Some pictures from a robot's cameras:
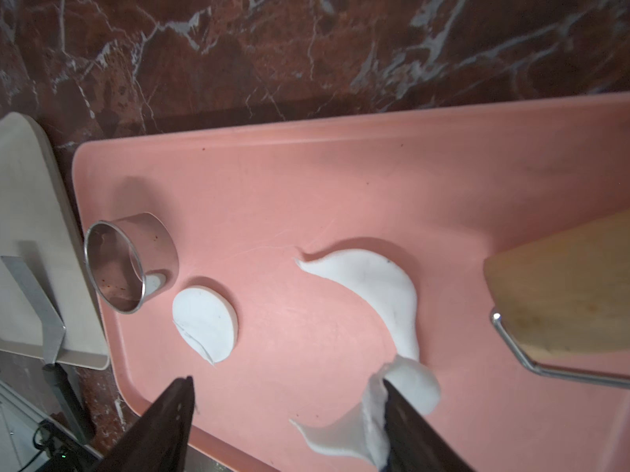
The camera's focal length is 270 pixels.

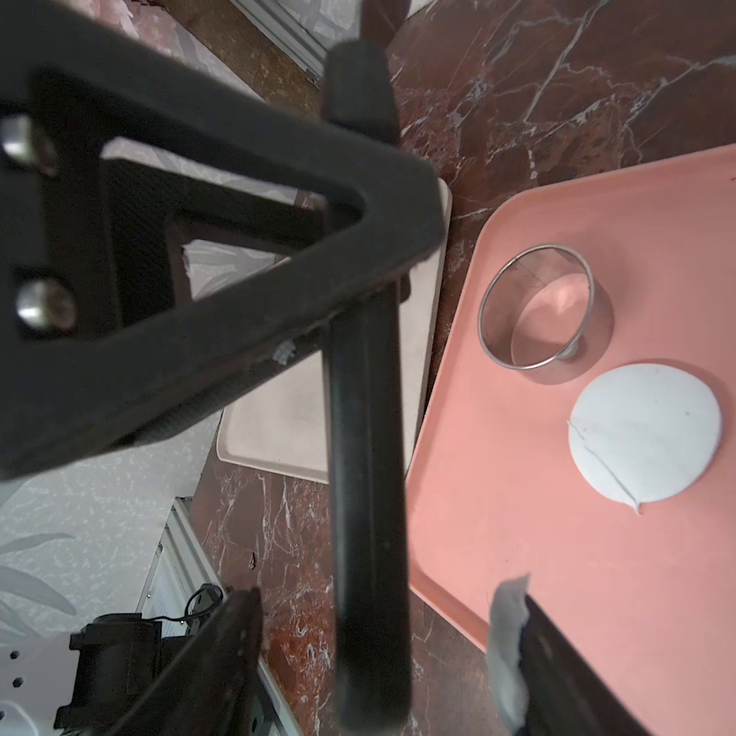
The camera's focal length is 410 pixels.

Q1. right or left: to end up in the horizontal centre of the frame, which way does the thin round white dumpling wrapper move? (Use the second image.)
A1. left

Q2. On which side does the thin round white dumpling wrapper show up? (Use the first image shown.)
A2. left

